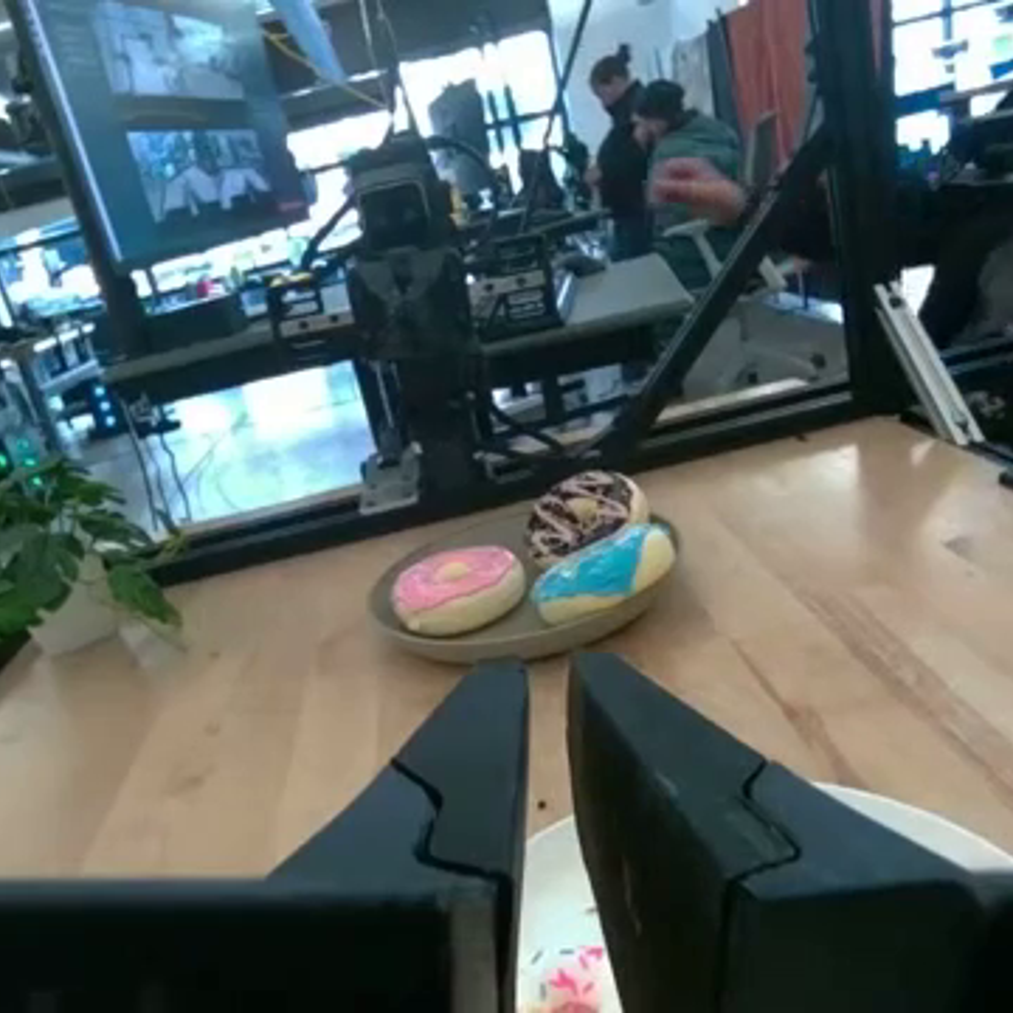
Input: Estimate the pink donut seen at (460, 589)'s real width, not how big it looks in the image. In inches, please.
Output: 3.0 in
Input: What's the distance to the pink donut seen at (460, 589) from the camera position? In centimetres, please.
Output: 52.6 cm
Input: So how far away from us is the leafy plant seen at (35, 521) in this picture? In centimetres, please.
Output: 64.1 cm
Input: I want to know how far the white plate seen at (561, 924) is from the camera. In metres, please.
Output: 0.320 m
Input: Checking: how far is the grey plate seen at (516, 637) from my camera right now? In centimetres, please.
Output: 48.6 cm
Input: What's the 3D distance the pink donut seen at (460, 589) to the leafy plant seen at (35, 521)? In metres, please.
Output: 0.322 m
